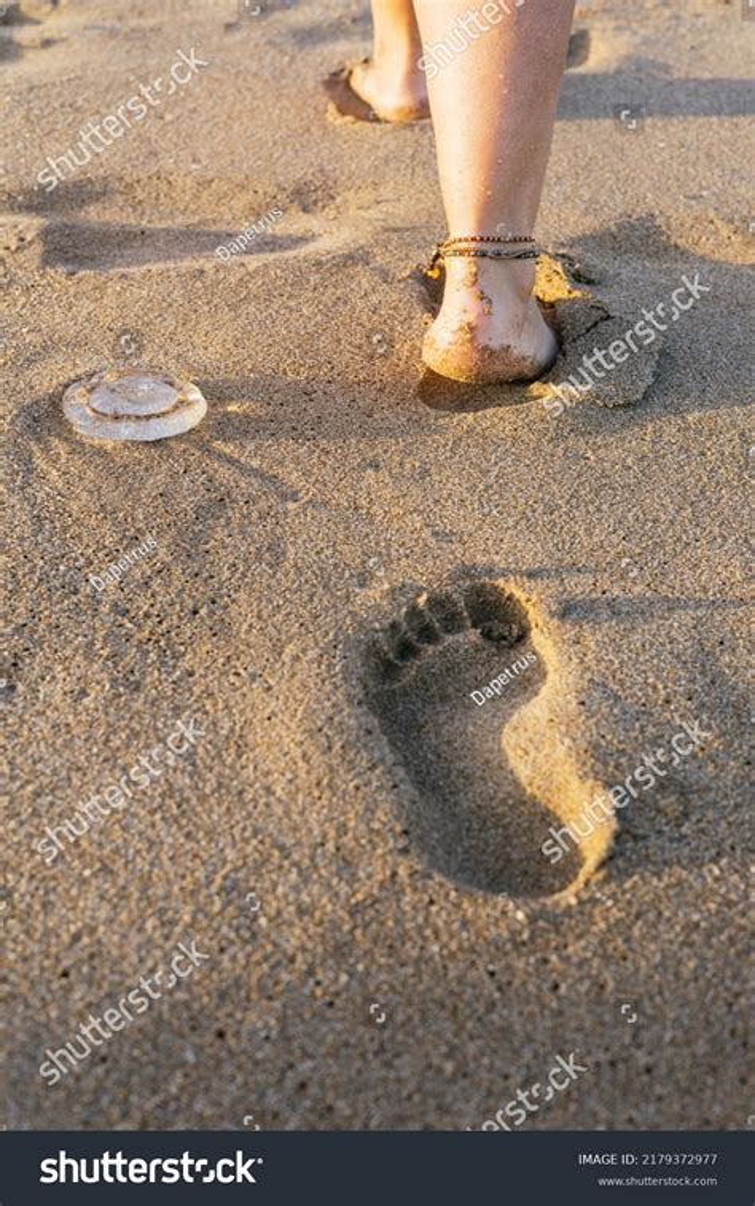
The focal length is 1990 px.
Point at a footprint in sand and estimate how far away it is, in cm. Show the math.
Position in the image: (485, 743)
Endpoints: (437, 593), (535, 896)
Apparent span = √((535 - 437)² + (896 - 593)²) = 318 px
Actual span ≈ 16.5 cm
Depth = focal length · actual span / apparent span = 1990 · 16.5 / 318 = 103.3 cm
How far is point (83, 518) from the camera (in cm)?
115.1
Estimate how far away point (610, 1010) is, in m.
0.926
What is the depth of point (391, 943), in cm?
94.1
